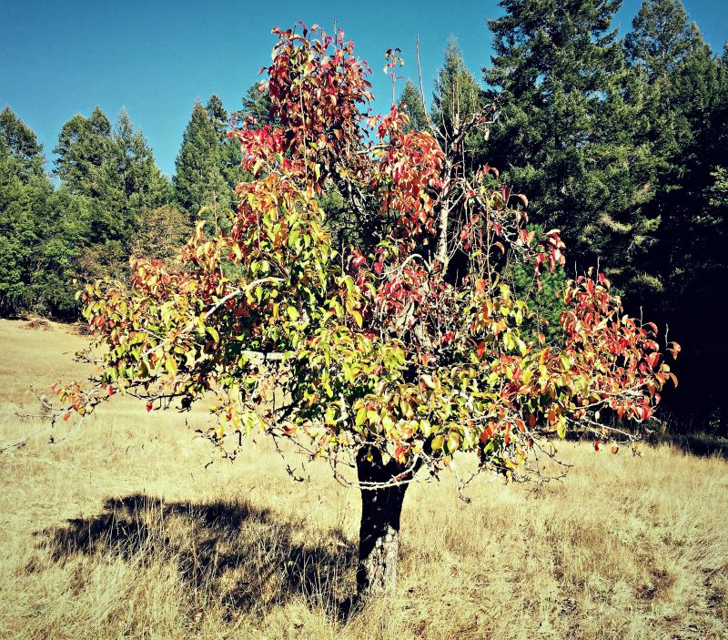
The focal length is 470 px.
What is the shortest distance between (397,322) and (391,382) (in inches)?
28.2

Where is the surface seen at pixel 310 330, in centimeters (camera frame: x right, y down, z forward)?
(-42, 9, 366)

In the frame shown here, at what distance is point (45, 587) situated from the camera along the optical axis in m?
5.09

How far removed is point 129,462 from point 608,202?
24.1 metres

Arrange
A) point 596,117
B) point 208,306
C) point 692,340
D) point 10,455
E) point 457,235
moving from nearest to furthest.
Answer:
1. point 208,306
2. point 457,235
3. point 10,455
4. point 692,340
5. point 596,117

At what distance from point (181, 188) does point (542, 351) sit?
61705mm

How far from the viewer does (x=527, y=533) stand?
778cm

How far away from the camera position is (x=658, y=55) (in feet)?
135

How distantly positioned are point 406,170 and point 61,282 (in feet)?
168

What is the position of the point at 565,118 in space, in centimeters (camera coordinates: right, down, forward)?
(1070, -1067, 2483)

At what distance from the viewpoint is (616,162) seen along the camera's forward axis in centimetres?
2489

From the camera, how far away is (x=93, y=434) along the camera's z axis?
517 inches

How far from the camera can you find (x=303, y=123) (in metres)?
4.30

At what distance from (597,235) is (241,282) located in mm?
25136

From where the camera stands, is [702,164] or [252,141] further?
[702,164]

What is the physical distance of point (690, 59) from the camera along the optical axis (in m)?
32.9

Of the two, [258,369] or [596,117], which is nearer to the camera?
[258,369]

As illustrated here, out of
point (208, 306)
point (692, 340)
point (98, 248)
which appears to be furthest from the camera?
point (98, 248)

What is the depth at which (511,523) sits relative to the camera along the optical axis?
8102 millimetres

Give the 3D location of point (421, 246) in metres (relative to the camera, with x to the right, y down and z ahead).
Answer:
(0.62, -0.79, 5.03)

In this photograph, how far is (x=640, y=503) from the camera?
30.2ft

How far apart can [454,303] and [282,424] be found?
6.01 feet

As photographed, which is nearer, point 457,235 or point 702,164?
point 457,235
